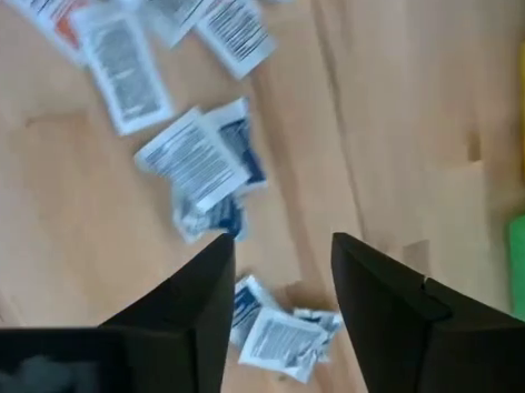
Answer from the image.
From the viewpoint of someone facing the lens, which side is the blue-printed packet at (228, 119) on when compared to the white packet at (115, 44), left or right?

Left.

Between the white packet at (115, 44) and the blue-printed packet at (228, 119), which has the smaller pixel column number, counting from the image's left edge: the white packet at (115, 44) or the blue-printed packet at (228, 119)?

The white packet.

